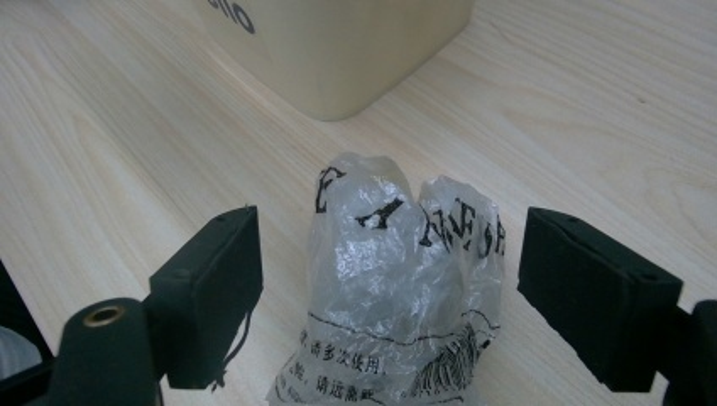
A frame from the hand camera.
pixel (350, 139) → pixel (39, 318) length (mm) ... 172
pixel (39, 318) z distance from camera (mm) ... 168
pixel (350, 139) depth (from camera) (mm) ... 204
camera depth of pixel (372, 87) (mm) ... 203
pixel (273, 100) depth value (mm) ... 221
